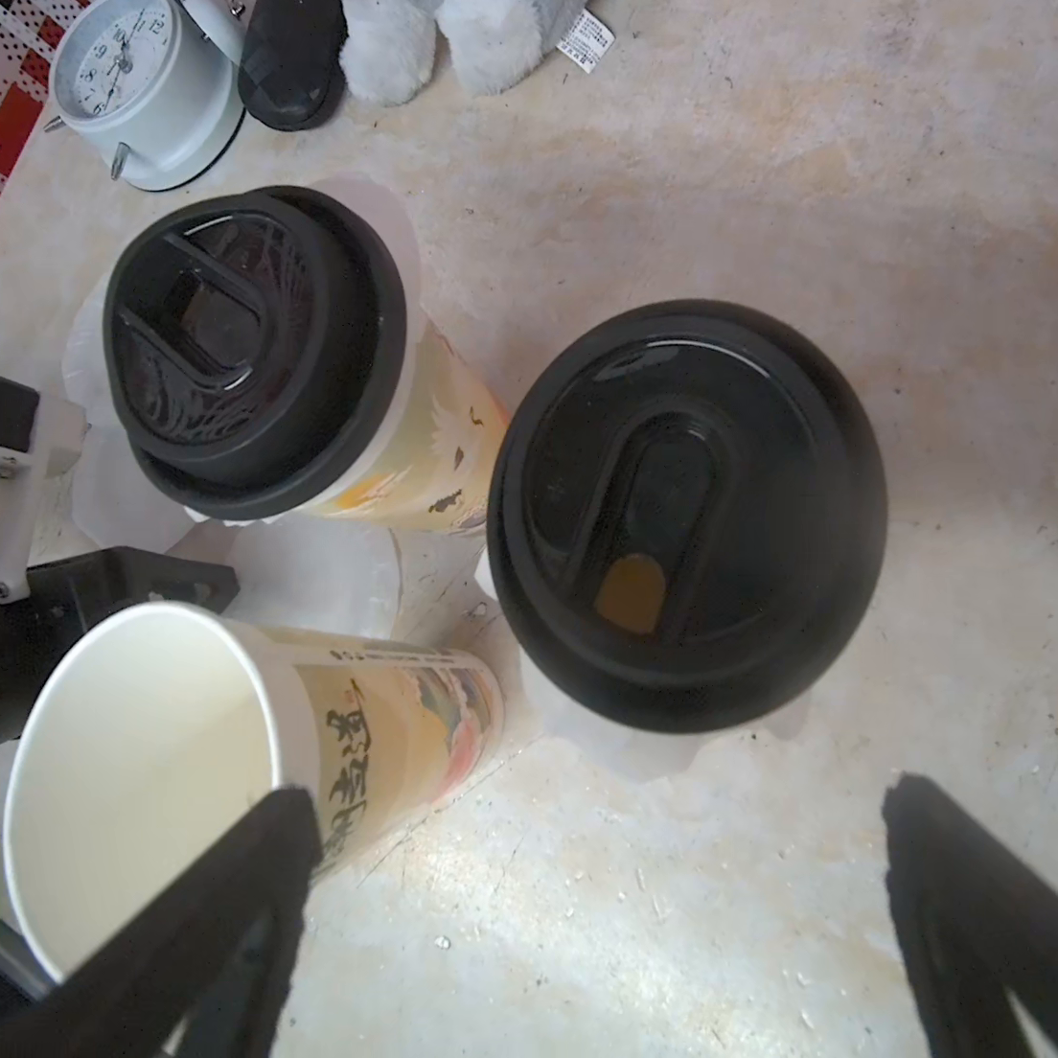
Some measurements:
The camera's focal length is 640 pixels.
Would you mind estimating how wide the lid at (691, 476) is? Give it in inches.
3.1
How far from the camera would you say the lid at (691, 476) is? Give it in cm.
13.3
